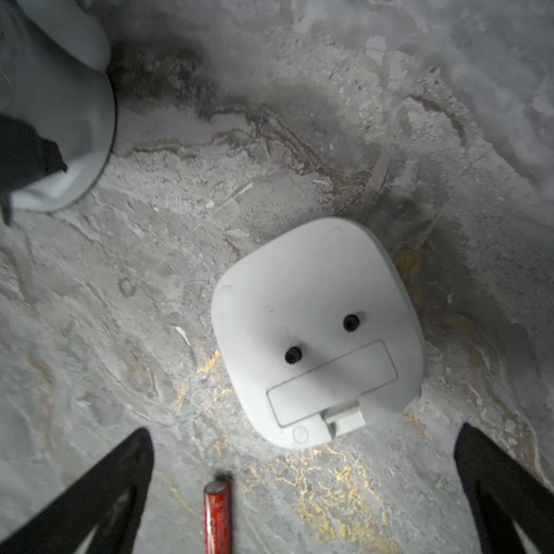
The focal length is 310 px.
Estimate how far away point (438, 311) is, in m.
0.16
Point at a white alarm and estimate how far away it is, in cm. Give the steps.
Pixel: (313, 331)
Opposite edges: (227, 369), (408, 296)
Apparent size = √((408 - 227)² + (369 - 296)²) = 195 px
Actual size ≈ 8.9 cm
Distance = focal length × actual size / apparent size = 310 × 8.9 / 195 = 14.1 cm
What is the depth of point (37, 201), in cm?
21.6
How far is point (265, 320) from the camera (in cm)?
14.4
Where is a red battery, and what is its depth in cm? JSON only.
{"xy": [217, 514], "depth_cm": 17.4}
